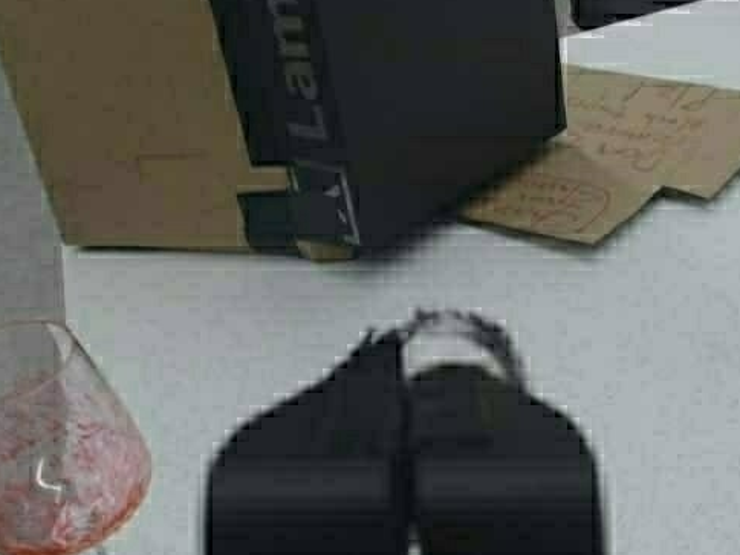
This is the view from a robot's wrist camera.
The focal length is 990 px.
What's the distance from my viewpoint to pixel <499, 263>? Give it in cm. No need to be exact. Write numbers in words.
Seventy-seven centimetres
distance from camera to the black box at <376, 77>? Give it in cm. No need to be exact. Write numbers in words.
Seventy-one centimetres
